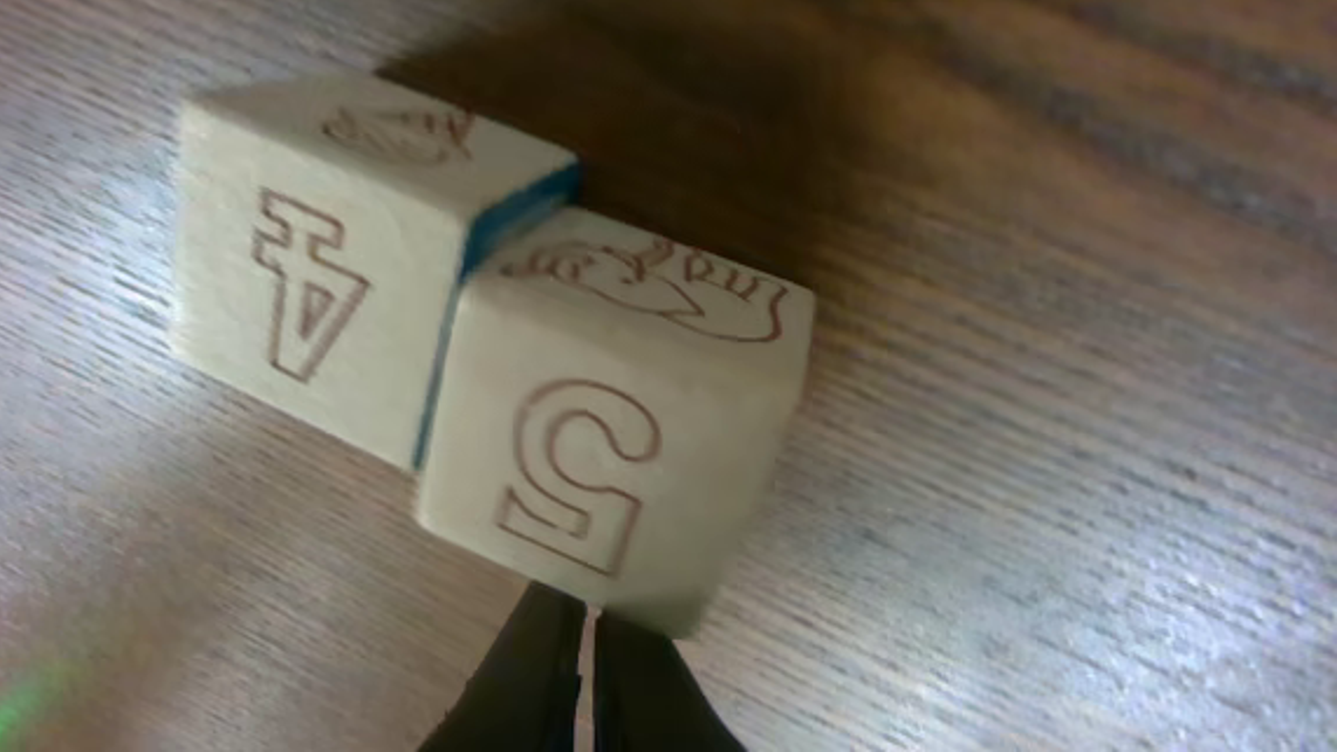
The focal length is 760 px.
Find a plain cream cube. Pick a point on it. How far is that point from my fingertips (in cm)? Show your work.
Where the fingertips would meet: pixel (579, 607), depth ≈ 9.5 cm
Plain cream cube: pixel (626, 352), depth ≈ 6.4 cm
Ahead = object depth − fingertip depth = 6.4 − 9.5 = -3.1 cm
Right of the fingertips ≈ 0.4 cm
Down from the fingertips ≈ -3.3 cm
Total distance = √(ahead² + right² + down²) = √((-3.1)² + 0.4² + (-3.3)²) = 4.5 cm
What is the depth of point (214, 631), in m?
0.148
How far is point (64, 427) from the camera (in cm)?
14.0
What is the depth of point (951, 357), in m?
0.085
